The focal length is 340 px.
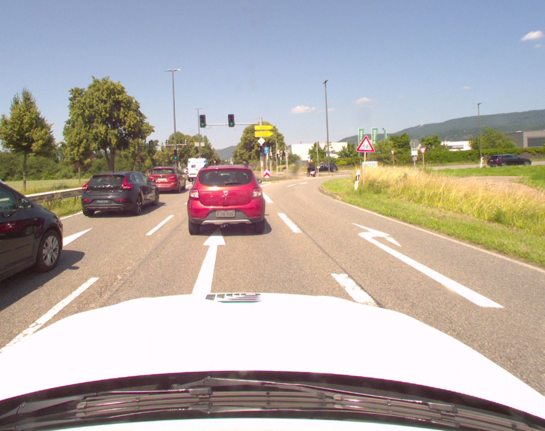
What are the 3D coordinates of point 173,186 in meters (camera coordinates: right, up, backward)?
(-5.46, 1.54, -18.02)

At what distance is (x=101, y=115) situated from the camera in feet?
161

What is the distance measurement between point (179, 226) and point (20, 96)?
33.0 meters

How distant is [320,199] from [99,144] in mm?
46240

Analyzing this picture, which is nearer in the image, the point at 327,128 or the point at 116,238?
the point at 116,238

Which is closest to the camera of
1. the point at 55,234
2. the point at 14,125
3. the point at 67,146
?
the point at 55,234

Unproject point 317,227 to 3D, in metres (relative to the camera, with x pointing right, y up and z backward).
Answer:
(1.01, -0.24, -8.48)

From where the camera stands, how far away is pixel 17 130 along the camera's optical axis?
94.7 ft

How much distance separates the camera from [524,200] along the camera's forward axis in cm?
1072

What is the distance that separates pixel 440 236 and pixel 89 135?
53.0 metres

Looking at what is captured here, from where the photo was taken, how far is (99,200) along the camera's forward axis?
964cm

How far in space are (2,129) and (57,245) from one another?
107ft

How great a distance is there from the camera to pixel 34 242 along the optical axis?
440cm

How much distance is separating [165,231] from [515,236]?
719 centimetres

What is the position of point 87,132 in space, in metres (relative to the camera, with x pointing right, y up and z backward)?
(-29.37, 12.66, -49.14)

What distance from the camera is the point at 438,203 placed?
12.0 metres

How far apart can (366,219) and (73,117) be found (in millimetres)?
51600

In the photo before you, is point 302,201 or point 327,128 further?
point 327,128

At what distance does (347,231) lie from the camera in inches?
308

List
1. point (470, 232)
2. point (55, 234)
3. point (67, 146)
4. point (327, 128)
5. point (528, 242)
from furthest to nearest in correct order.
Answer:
point (67, 146), point (327, 128), point (470, 232), point (528, 242), point (55, 234)

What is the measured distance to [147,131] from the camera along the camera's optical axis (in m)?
53.7

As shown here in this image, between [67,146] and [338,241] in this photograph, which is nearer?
[338,241]

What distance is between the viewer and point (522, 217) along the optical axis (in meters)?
8.89
